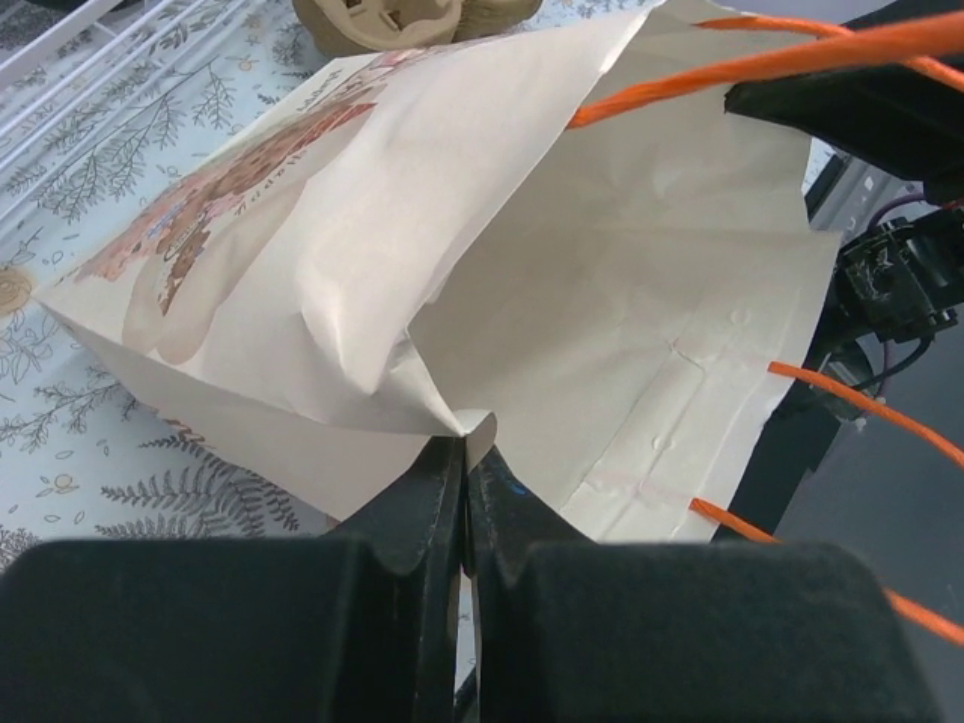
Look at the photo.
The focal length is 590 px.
| the brown pulp cup carrier at (342, 26) along-axis offset from the fingertips | 13.1 inches |
| the brown pulp cup carrier at (342, 26) L-R distance from jaws | Left: 3.3 inches |
